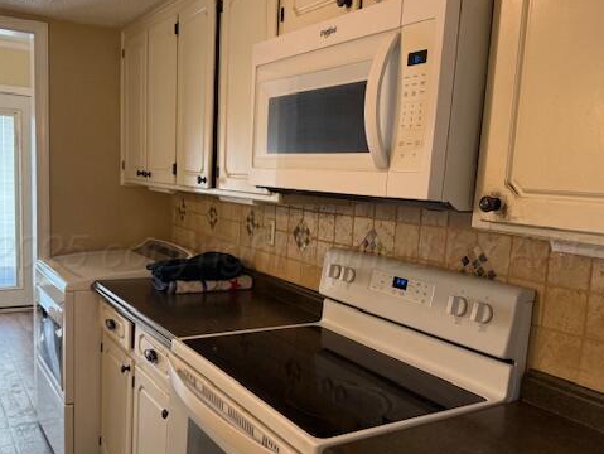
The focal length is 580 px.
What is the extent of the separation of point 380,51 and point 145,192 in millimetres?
2364

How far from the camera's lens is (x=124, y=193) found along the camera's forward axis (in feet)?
10.9

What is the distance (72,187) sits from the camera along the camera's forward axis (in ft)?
10.4

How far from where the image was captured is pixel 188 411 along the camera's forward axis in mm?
1619

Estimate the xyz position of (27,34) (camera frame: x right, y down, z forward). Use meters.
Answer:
(-1.43, -1.00, 3.03)

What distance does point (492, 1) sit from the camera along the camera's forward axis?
1.21 metres

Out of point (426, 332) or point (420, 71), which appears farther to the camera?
point (426, 332)

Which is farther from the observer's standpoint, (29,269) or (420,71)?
(29,269)

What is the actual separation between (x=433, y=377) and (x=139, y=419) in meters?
1.13

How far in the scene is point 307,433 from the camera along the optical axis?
3.68 ft

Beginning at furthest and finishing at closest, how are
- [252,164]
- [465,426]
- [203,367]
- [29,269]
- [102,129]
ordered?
[29,269] > [102,129] > [252,164] > [203,367] > [465,426]

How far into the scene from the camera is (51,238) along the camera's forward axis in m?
3.11

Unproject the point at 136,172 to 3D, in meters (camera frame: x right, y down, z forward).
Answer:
(-0.89, -0.29, 3.12)

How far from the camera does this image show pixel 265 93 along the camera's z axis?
1738mm

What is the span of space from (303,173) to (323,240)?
1.96ft

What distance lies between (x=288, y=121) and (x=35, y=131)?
6.48ft

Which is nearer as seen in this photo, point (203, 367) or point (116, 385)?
point (203, 367)

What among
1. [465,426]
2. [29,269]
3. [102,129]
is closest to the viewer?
[465,426]

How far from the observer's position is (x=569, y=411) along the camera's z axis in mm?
1309

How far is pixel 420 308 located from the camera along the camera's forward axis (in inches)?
62.6

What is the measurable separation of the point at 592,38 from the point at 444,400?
32.4 inches

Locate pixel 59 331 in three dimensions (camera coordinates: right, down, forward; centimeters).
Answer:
(-107, 46, 250)

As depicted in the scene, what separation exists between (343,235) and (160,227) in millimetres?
1742
